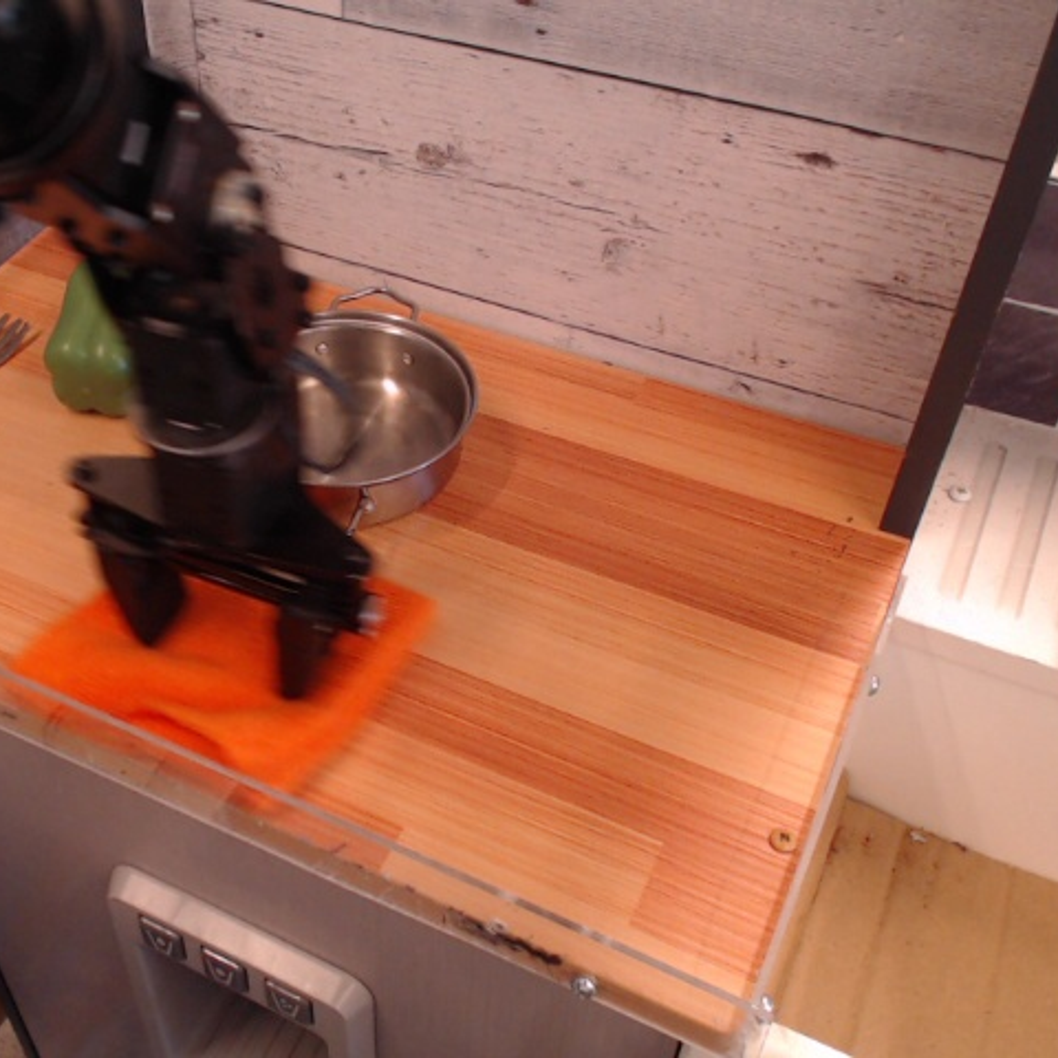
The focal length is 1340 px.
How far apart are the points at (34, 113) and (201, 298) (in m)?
0.119
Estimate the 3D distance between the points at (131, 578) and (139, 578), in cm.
0.5
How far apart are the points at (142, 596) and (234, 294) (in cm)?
14.1
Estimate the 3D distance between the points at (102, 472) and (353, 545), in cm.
8.5
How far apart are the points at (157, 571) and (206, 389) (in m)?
0.107
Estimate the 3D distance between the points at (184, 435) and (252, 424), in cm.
1.9
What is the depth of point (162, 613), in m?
0.449
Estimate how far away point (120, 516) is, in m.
0.418
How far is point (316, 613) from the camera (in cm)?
39.4
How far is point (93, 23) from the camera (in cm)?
23.0
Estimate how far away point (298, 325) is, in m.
0.362
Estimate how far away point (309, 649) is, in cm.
40.3
